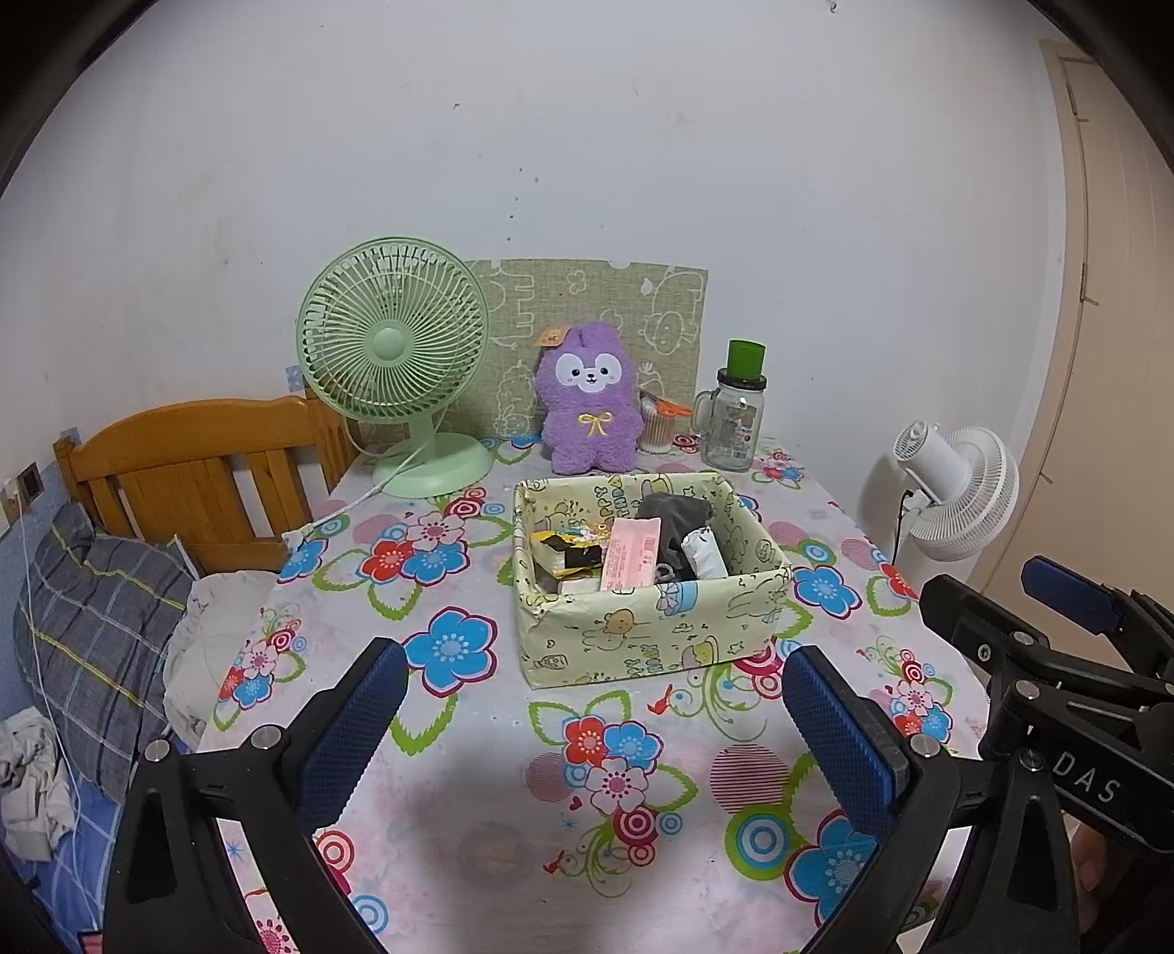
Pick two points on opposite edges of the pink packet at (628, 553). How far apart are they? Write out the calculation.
Physical size ≈ 4.0 cm
Endpoints: (606, 551), (656, 557)
Size in the image = sqrt((656 - 606)^2 + (557 - 551)^2) = 50 px
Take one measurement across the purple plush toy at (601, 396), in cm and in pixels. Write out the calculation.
Physical size ≈ 12.7 cm
Endpoints: (544, 404), (635, 392)
Size in the image = sqrt((635 - 544)^2 + (404 - 392)^2) = 92 px
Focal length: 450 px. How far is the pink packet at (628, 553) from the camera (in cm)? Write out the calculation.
Distance = focal length * physical size / size in the image = 450 * 4.0 / 50 = 36.0 cm
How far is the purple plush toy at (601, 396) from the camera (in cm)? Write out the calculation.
Distance = focal length * physical size / size in the image = 450 * 12.7 / 92 = 62.1 cm
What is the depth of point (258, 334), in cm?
55.2
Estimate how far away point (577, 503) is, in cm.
40.9
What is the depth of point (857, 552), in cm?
48.5
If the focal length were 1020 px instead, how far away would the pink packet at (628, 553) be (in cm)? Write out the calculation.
Distance = focal length * physical size / size in the image = 1020 * 4.0 / 50 = 81.6 cm
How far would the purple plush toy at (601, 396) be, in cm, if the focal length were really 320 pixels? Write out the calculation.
Distance = focal length * physical size / size in the image = 320 * 12.7 / 92 = 44.2 cm
